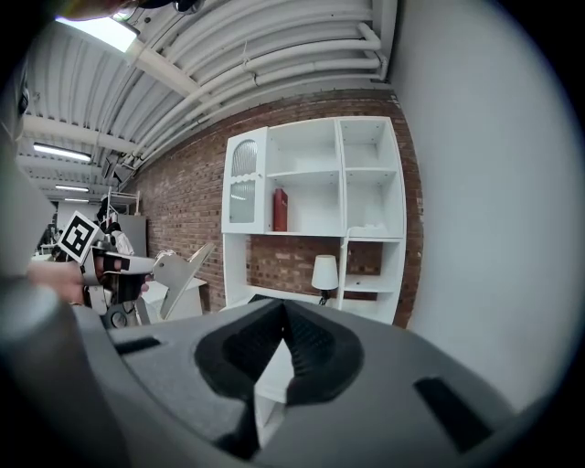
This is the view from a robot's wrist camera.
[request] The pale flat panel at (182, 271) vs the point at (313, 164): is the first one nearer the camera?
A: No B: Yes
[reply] B
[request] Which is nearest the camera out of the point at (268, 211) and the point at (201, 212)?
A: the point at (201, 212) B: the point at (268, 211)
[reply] B
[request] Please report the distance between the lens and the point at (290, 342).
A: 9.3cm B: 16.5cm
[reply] A
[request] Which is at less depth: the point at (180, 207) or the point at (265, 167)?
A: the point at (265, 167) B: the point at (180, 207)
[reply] A
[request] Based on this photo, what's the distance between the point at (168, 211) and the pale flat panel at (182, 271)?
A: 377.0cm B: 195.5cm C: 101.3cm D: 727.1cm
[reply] B
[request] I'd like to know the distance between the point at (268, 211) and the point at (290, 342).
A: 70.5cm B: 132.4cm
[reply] A
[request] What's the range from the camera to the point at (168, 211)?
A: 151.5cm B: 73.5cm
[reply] A
